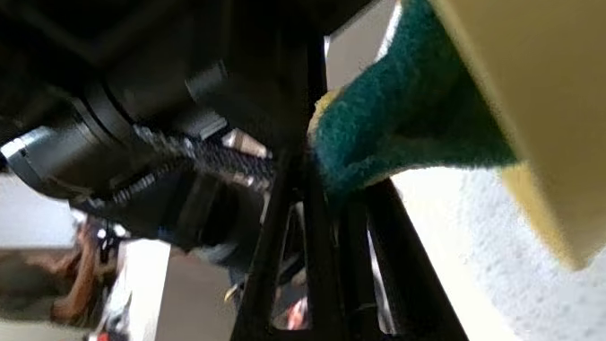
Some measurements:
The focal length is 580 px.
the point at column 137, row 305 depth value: 64.4 inches
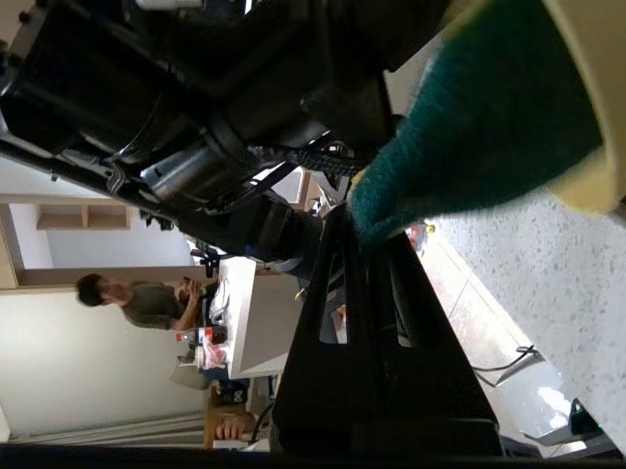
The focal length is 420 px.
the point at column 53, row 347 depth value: 141.5 inches
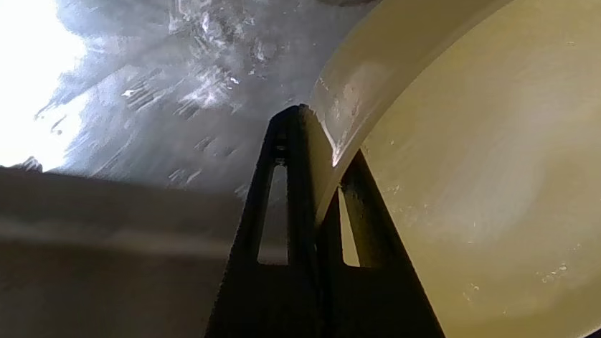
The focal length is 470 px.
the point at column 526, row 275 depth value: 6.3 inches
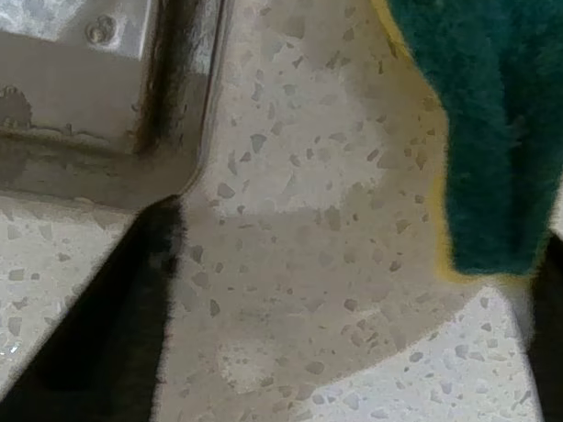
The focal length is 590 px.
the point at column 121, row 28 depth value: 5.4 inches
